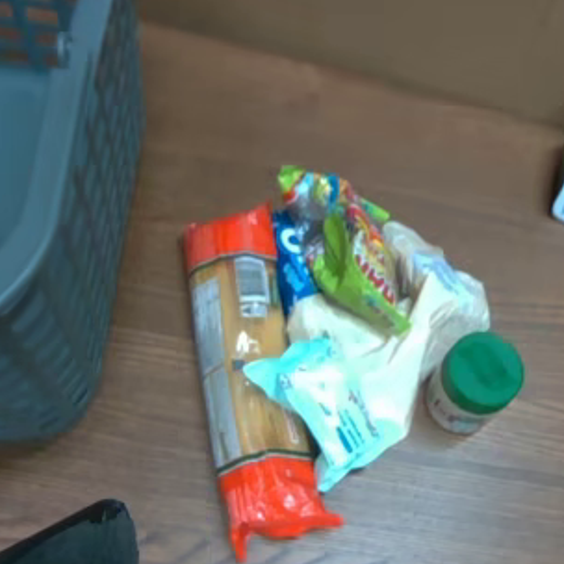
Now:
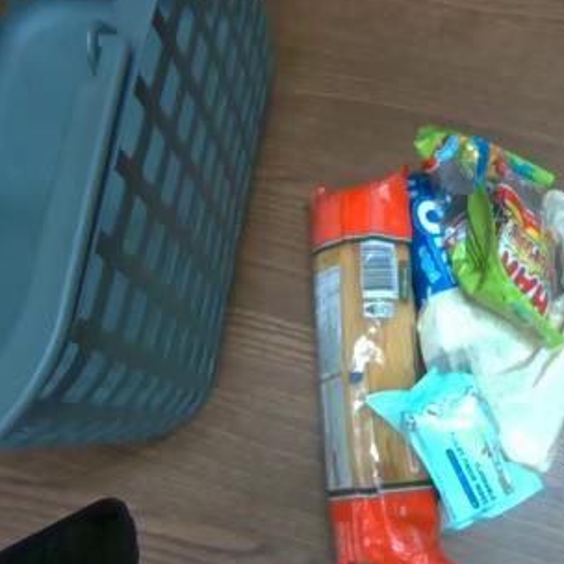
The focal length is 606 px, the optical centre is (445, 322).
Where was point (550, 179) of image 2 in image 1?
[385, 216]
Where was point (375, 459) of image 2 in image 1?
[261, 428]
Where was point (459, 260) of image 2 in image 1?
[319, 269]
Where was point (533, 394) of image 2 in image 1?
[388, 370]
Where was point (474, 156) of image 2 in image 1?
[326, 189]
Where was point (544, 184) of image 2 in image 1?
[382, 219]
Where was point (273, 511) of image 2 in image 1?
[160, 502]
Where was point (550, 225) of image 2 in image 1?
[389, 244]
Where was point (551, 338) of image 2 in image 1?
[399, 324]
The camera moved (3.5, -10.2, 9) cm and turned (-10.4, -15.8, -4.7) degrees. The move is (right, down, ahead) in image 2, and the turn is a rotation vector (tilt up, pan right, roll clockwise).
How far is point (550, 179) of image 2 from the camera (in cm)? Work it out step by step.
In image 1: (385, 216)
Lens distortion: small
Corrected for the turn = (385, 216) rotated by (10.4, 15.8, 4.7) degrees = (569, 97)
Disparity in y = 97 - 179 = -82 px
Pixels from centre = 97 - 322 = -225 px
Depth = (focal length * move down - pixels from centre * move ahead) / disparity = (606 * (-10.2) - (-225) * 9) / (-82) = (-6181.2 - (-2025)) / (-82) = -4156.2 / (-82) = 50.7 cm
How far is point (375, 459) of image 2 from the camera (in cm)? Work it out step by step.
In image 1: (261, 428)
Lens distortion: small
Corrected for the turn = (261, 428) rotated by (10.4, 15.8, 4.7) degrees = (432, 306)
Disparity in y = 306 - 459 = -153 px
Pixels from centre = 306 - 322 = -16 px
Depth = (focal length * move down - pixels from centre * move ahead) / disparity = (606 * (-10.2) - (-16) * 9) / (-153) = (-6181.2 - (-144)) / (-153) = -6037.2 / (-153) = 39.5 cm
